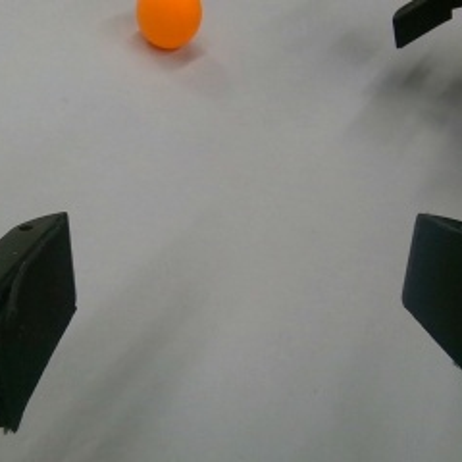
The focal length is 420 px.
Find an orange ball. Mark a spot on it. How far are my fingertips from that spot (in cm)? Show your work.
Where the fingertips would meet: pixel (233, 238), depth: about 11.2 cm
Orange ball: pixel (172, 29), depth: about 24.4 cm
Forward = object depth - fingertip depth = 24.4 - 11.2 = 13.2 cm
Right of the fingertips: about -2.4 cm
Down from the fingertips: about -12.0 cm
Straight-line distance = sqrt(forward^2 + right^2 + down^2) = sqrt(13.2^2 + (-2.4)^2 + (-12.0)^2) = 18.0 cm
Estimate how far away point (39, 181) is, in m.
0.190
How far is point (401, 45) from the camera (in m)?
0.285
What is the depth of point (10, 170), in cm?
19.0
